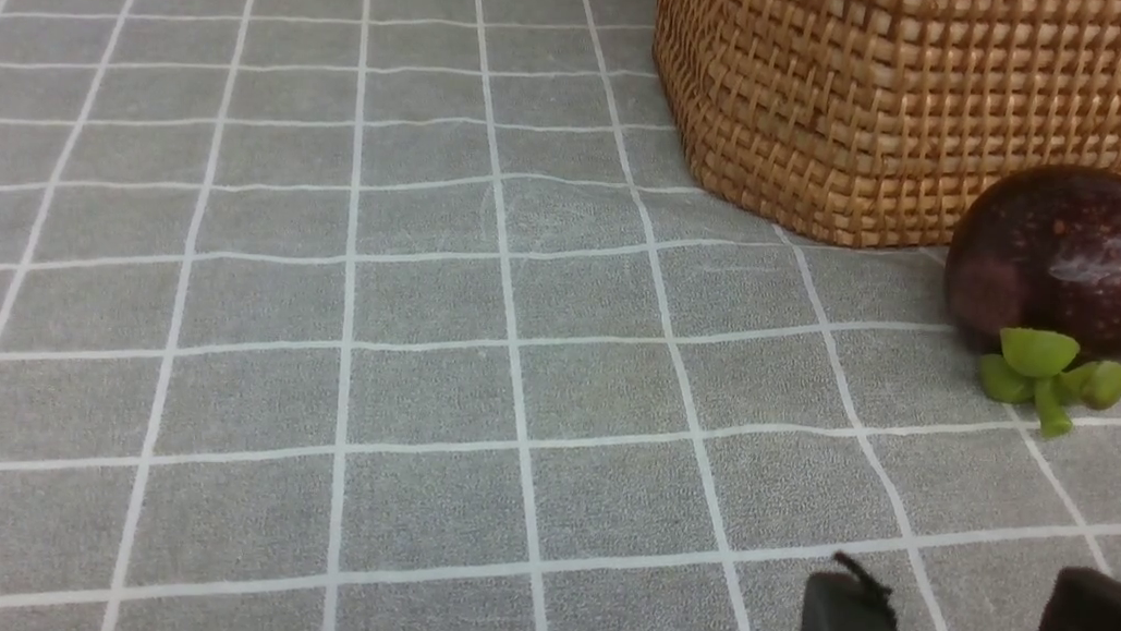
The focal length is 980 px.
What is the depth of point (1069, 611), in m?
0.110
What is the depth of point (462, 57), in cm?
40.2
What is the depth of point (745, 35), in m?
0.309
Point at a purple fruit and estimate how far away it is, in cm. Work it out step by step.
Pixel: (1065, 253)
Edge pixels: (1063, 332), (1073, 166)
Size in pixels = sqrt((1073 - 1063)^2 + (332 - 166)^2) = 166 px
Actual size: about 4.7 cm
Distance = focal length * actual size / size in pixels = 980 * 4.7 / 166 = 27.7 cm
